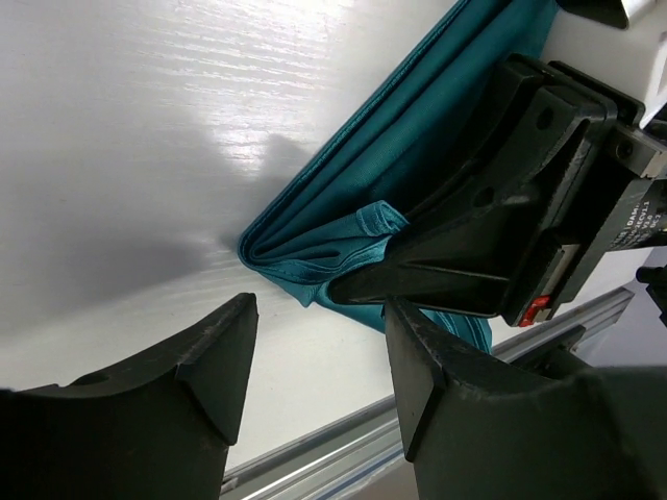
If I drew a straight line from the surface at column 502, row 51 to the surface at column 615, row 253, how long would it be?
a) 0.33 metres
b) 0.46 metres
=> b
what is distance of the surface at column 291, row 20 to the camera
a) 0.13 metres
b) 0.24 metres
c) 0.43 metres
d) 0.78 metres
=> a
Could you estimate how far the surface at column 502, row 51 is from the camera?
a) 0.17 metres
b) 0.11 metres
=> a
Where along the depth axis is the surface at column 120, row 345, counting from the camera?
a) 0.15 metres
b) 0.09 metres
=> a
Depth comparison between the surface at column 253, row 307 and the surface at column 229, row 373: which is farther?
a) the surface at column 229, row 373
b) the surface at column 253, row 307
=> b
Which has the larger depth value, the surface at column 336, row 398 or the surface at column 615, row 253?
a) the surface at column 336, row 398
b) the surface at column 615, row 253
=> b
